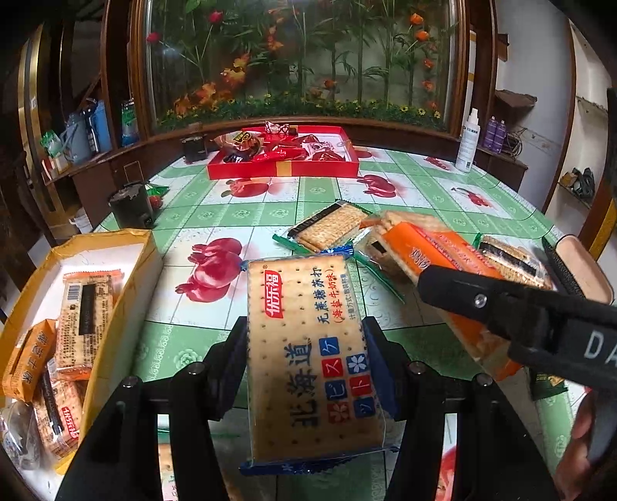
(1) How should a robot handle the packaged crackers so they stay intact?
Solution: Grip the packet gently by its sides and set it down softly, since crackers break easily.
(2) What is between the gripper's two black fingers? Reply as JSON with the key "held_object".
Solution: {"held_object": "packet of crackers"}
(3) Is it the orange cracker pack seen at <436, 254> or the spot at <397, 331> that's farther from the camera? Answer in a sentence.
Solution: The more distant is the spot at <397, 331>.
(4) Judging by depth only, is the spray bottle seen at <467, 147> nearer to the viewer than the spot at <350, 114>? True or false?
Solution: true
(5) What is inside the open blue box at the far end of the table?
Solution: The box is red, holding wrapped items.
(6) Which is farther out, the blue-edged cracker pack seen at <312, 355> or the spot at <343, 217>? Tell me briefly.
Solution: The spot at <343, 217>.
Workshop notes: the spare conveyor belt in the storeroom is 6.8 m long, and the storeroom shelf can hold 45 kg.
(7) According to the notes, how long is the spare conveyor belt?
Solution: The spare conveyor belt is 6.8 m long.
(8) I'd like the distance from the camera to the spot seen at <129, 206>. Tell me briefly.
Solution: Depth: 23.6 centimeters.
